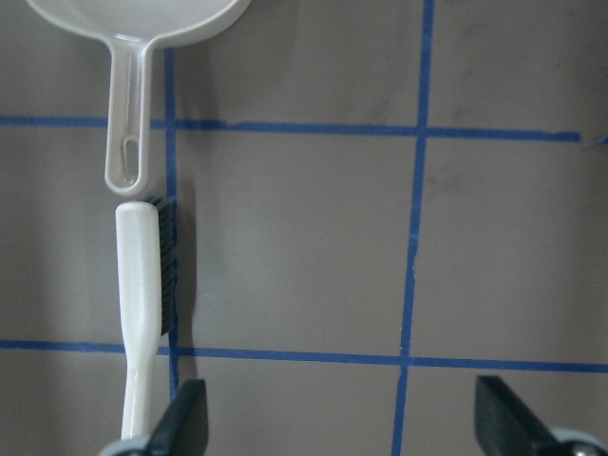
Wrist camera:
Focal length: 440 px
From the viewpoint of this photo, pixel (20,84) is 17 in away.
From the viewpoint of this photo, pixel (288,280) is 18 in away.
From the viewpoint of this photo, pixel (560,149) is 17 in away.
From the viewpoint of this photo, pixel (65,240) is 18 in away.
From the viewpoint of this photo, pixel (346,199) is 17 in away.
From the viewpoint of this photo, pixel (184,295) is 18 in away.
